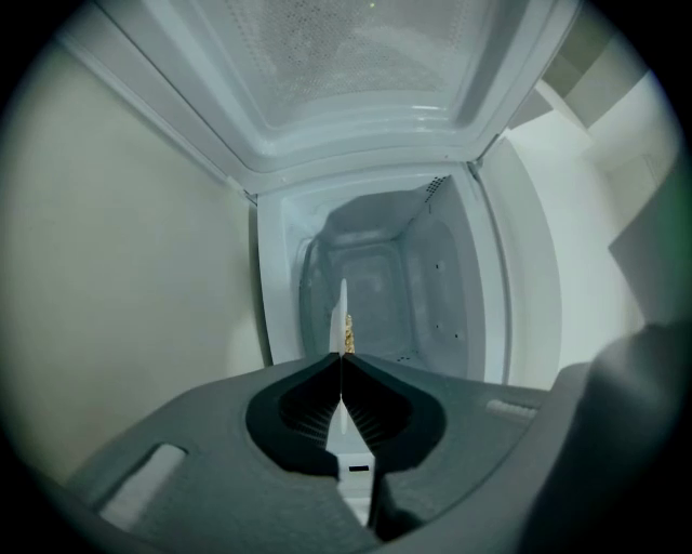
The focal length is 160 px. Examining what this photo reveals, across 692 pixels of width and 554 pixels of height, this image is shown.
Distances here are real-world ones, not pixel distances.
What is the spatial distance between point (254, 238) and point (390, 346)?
376mm

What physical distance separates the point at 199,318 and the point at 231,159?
12.2 centimetres

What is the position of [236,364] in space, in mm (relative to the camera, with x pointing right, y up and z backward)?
(-94, -77, -116)

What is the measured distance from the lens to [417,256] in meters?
0.31

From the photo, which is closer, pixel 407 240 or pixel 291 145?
pixel 291 145

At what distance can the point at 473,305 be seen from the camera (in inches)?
5.65

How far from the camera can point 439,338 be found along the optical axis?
26.1 cm

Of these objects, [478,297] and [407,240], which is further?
[407,240]

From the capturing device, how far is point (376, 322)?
0.40 metres

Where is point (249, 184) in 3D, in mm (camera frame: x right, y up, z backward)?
(-89, 85, -128)

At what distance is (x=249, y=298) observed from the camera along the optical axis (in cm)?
14.9

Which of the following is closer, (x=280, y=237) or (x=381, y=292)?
(x=280, y=237)

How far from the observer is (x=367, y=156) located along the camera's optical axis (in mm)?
123

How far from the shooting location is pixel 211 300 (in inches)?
4.08

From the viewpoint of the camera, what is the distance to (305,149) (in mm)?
108

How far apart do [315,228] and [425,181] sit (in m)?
0.17

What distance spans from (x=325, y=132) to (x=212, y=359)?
0.19m
